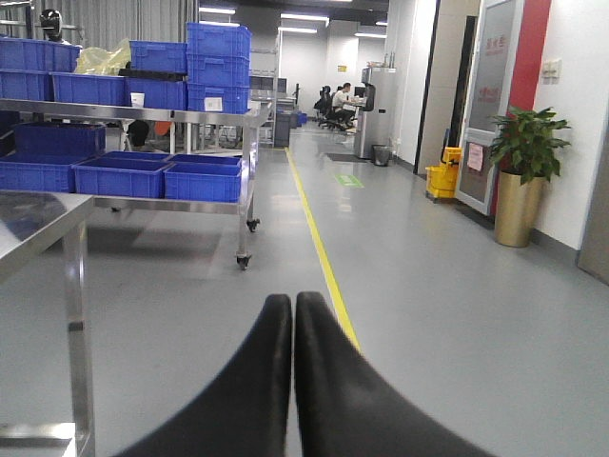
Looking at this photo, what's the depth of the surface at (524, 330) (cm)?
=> Maybe 211.2 cm.
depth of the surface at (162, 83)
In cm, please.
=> About 216.7 cm.
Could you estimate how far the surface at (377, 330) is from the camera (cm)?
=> Its depth is about 201.3 cm.
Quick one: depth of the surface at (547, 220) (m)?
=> I'd estimate 3.256 m.
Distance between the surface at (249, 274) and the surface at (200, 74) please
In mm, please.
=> My estimate is 1032 mm.
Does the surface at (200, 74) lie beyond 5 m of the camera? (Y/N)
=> N.
